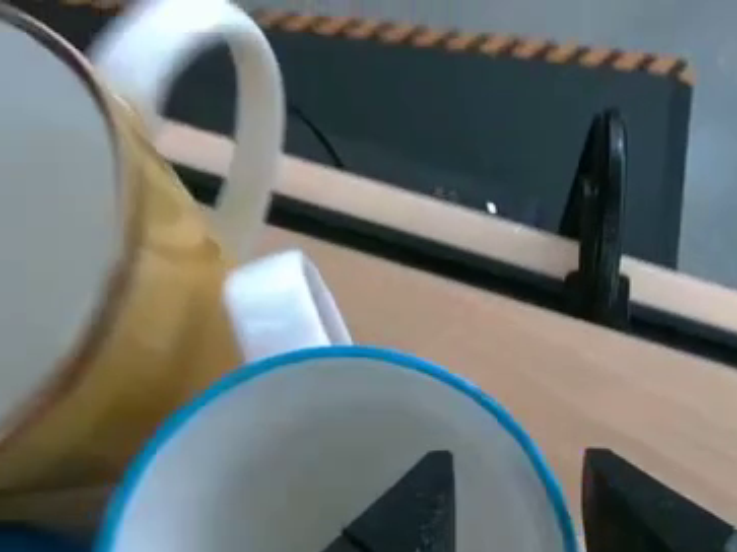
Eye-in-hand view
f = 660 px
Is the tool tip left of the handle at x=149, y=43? no
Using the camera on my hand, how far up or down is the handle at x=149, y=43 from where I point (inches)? Moving 2.9 in up aligns it.
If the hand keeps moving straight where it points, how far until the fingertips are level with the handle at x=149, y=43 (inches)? 2.7 in in the pointing direction.
